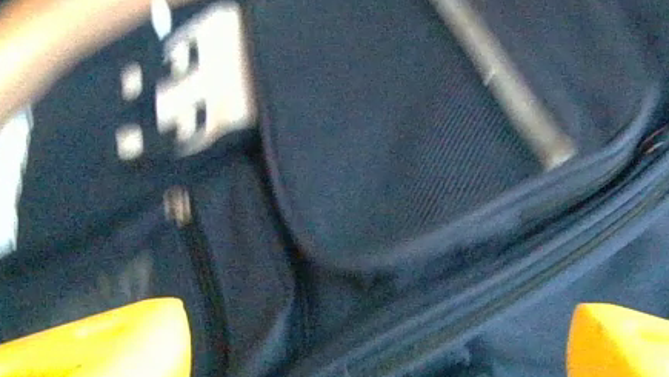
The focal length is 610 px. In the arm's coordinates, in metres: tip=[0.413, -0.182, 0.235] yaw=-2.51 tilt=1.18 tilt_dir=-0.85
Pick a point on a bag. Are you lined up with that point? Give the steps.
Bag: pixel (463, 111)
Where the gripper would land if lowered straight down: below the image
Offset right in the image ≈ 0.014 m
Offset up in the image ≈ 0.127 m
Image right, in the arm's axes = (cos(yaw), sin(yaw)) = (cos(-2.51), sin(-2.51)) = (-0.807, -0.590)
Image up, in the arm's axes = (-sin(yaw), cos(yaw)) = (0.590, -0.807)
Move = offset right × image right + offset up × image up = 0.014 × (-0.807, -0.590) + 0.127 × (0.590, -0.807) = (0.064, -0.111) m
New position = tip + move = (0.413, -0.182) + (0.064, -0.111) = (0.477, -0.293) m
Length of the move = √(0.064² + (-0.111)²) = 0.128 m
Lined up (within 0.02 m)? 0.128 ≥ 0.02, so no
